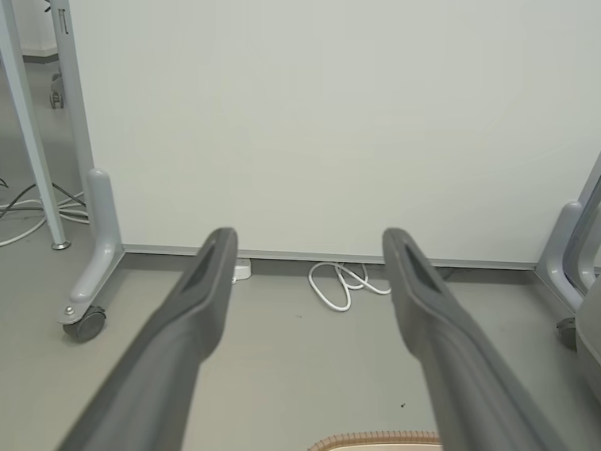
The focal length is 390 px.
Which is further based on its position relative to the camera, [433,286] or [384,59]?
[384,59]

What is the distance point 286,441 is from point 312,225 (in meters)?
0.387

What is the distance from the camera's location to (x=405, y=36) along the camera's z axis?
0.602 meters

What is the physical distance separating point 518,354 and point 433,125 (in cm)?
46.6

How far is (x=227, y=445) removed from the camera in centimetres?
55.6

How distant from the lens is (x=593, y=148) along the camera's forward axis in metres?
0.704

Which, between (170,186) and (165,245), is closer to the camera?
(170,186)

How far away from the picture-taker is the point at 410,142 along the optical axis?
69.7 cm

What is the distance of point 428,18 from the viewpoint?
1.928 feet

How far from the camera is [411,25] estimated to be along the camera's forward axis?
59.3cm

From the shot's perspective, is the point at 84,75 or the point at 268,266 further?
the point at 268,266

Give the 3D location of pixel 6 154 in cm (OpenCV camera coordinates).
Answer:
(-98.1, -23.8, 131.4)

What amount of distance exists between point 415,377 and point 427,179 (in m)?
0.363

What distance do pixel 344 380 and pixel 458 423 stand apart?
64.5cm

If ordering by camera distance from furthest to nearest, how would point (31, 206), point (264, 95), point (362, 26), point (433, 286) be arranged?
1. point (31, 206)
2. point (264, 95)
3. point (362, 26)
4. point (433, 286)

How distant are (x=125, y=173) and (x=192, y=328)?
723 mm

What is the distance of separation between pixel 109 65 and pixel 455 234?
0.717 meters

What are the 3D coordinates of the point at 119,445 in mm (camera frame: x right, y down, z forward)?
(-26, 32, 58)

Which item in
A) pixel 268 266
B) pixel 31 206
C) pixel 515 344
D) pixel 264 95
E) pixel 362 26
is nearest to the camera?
pixel 362 26

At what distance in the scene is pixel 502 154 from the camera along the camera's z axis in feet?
2.330

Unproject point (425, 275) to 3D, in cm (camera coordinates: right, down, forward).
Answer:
(2.7, 1.1, 8.3)

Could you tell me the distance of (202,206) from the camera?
766mm

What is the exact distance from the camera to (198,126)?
2.232 feet
